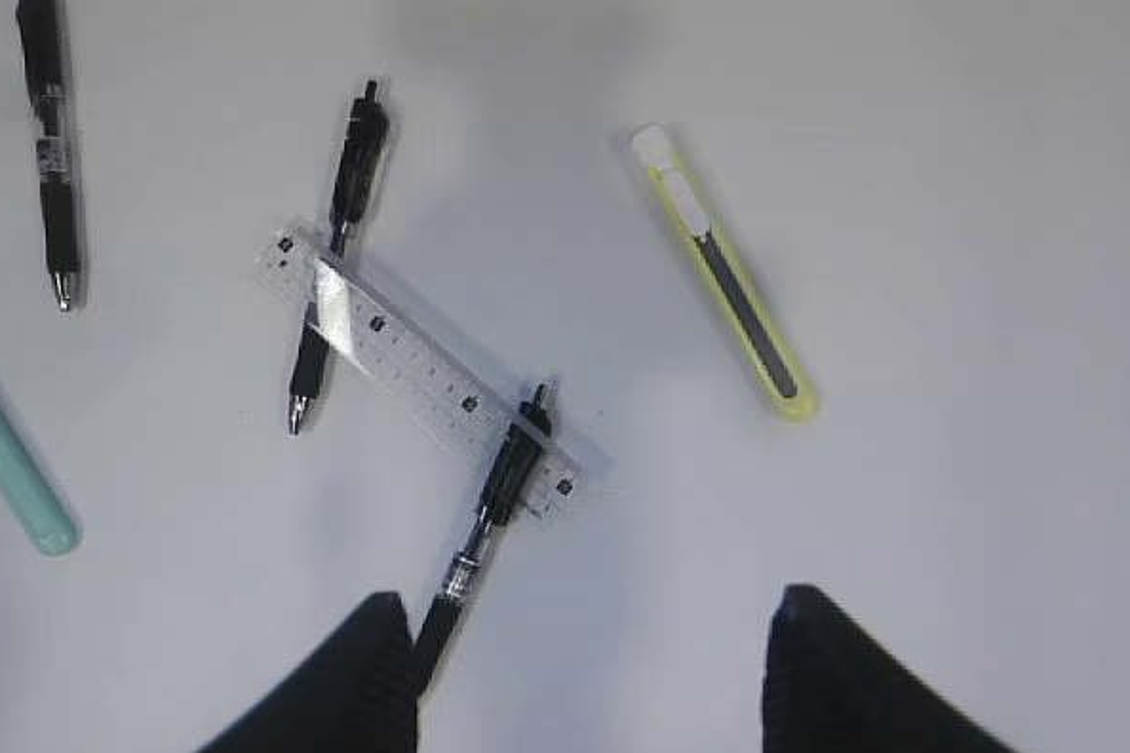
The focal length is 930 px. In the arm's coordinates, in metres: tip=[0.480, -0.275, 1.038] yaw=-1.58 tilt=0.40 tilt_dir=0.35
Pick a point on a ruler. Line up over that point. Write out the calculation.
Ruler: at (362, 318)
Spot straight below the gripper: (662, 453)
Offset right in the picture ≈ -0.120 m
Offset up in the picture ≈ 0.054 m
Picture right, in the arm's axes = (cos(yaw), sin(yaw)) = (cos(-1.58), sin(-1.58)) = (-0.009, -1.000)
Picture up, in the arm's axes = (-sin(yaw), cos(yaw)) = (1.000, -0.009)
Move = offset right × picture right + offset up × picture up = -0.120 × (-0.009, -1.000) + 0.054 × (1.000, -0.009) = (0.055, 0.120) m
Target = tip + move = (0.480, -0.275) + (0.055, 0.120) = (0.535, -0.155) m
Length of the move = √(0.055² + 0.120²) = 0.132 m
Lined up before moving (within 0.02 m)? 0.132 ≥ 0.02, so no
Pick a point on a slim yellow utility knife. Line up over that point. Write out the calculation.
Slim yellow utility knife: at (704, 236)
Spot straight below the gripper: (662, 453)
Offset right in the picture ≈ 0.016 m
Offset up in the picture ≈ 0.084 m
Picture right, in the arm's axes = (cos(yaw), sin(yaw)) = (cos(-1.58), sin(-1.58)) = (-0.009, -1.000)
Picture up, in the arm's axes = (-sin(yaw), cos(yaw)) = (1.000, -0.009)
Move = offset right × picture right + offset up × picture up = 0.016 × (-0.009, -1.000) + 0.084 × (1.000, -0.009) = (0.084, -0.017) m
Target = tip + move = (0.480, -0.275) + (0.084, -0.017) = (0.564, -0.292) m
Length of the move = √(0.084² + (-0.017)²) = 0.086 m
Lined up before moving (within 0.02 m)? 0.086 ≥ 0.02, so no
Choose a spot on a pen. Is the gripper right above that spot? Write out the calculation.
Pen: at (370, 122)
Spot straight below the gripper: (662, 453)
Offset right in the picture ≈ -0.117 m
Offset up in the picture ≈ 0.133 m
Picture right, in the arm's axes = (cos(yaw), sin(yaw)) = (cos(-1.58), sin(-1.58)) = (-0.009, -1.000)
Picture up, in the arm's axes = (-sin(yaw), cos(yaw)) = (1.000, -0.009)
Move = offset right × picture right + offset up × picture up = -0.117 × (-0.009, -1.000) + 0.133 × (1.000, -0.009) = (0.134, 0.116) m
Target = tip + move = (0.480, -0.275) + (0.134, 0.116) = (0.614, -0.159) m
Length of the move = √(0.134² + 0.116²) = 0.177 m
Lined up (within 0.02 m)? 0.177 ≥ 0.02, so no
